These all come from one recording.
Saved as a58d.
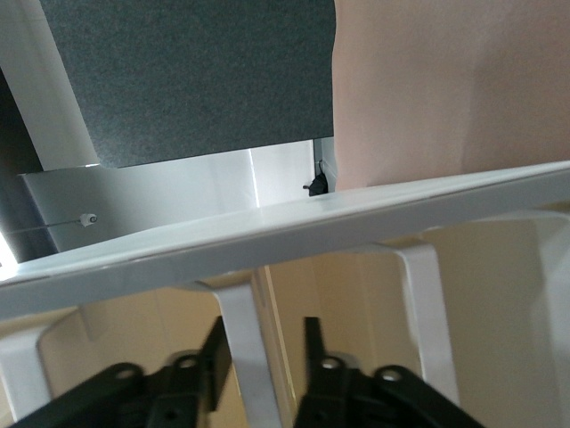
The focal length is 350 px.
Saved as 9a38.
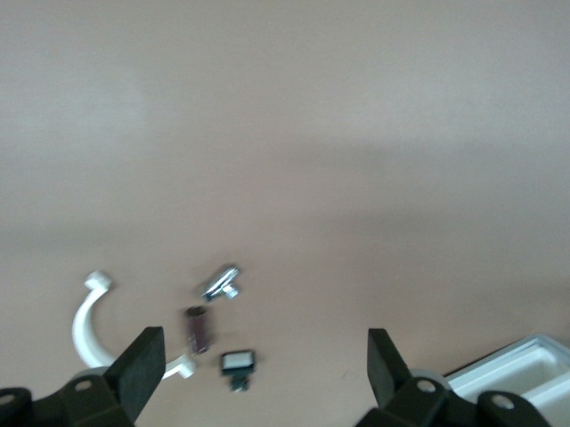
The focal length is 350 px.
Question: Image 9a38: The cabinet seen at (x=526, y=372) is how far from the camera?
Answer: 0.597 meters.

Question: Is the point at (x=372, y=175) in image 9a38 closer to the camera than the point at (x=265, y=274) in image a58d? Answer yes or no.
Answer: No.

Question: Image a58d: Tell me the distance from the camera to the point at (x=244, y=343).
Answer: 0.117 meters.

